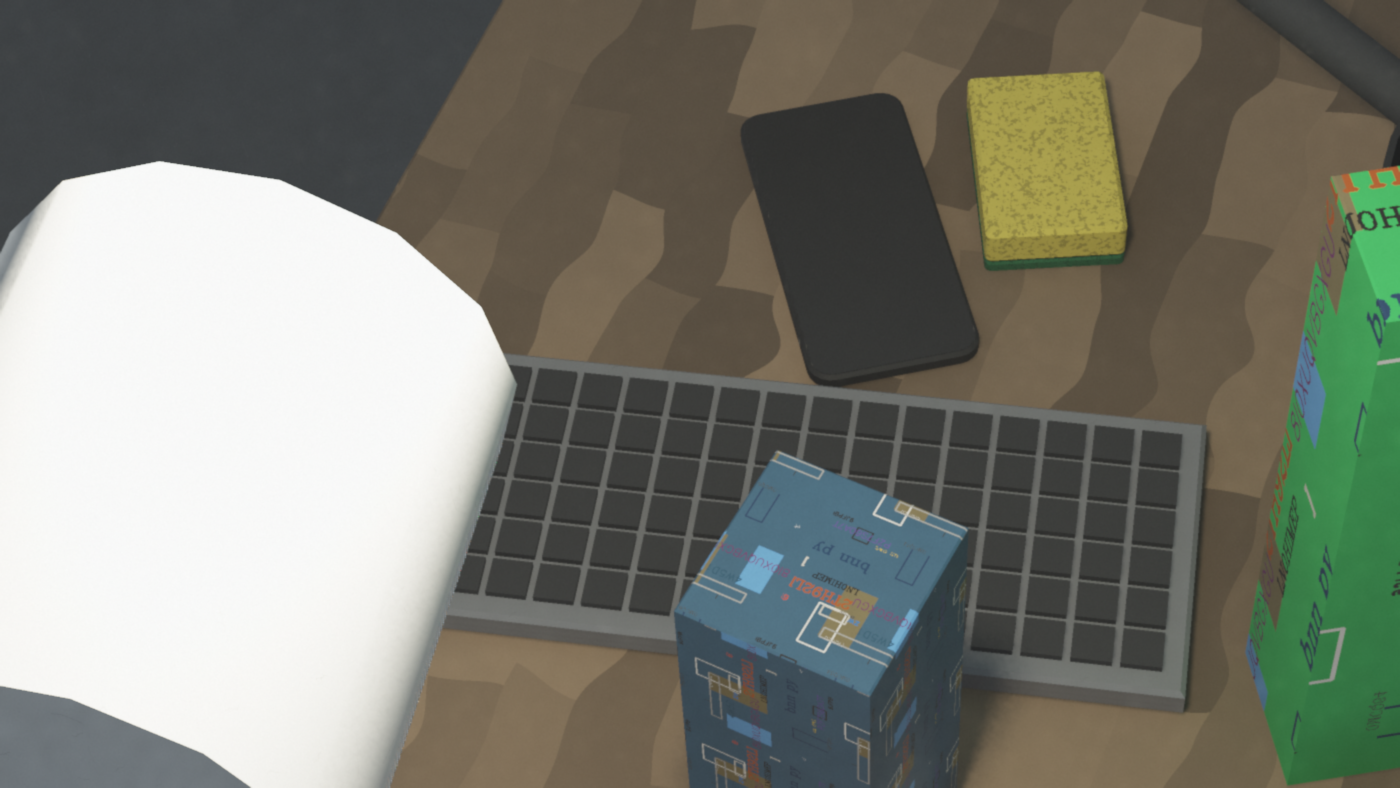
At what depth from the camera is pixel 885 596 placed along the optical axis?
1.01 meters

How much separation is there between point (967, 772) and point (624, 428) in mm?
202

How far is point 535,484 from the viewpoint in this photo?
1247mm

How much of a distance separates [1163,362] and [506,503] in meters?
0.28

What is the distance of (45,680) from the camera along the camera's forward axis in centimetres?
45.9

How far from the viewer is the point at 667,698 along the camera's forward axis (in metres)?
1.20

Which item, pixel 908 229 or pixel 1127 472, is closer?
pixel 1127 472

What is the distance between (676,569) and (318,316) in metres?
0.72

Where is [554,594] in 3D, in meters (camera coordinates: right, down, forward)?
(-0.057, 0.078, 1.215)

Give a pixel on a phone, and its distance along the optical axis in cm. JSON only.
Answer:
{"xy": [858, 241], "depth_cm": 132.8}

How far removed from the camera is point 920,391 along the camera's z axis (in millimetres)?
1288

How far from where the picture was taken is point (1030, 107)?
1.35 metres

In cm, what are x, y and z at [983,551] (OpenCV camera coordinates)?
(11.1, 6.2, 121.9)

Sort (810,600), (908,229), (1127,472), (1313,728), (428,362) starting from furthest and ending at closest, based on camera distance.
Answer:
(908,229)
(1127,472)
(1313,728)
(810,600)
(428,362)

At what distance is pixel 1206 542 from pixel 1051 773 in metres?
0.12

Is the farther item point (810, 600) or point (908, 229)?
point (908, 229)

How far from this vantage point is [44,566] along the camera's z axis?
1.546ft

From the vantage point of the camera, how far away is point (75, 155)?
2228 millimetres
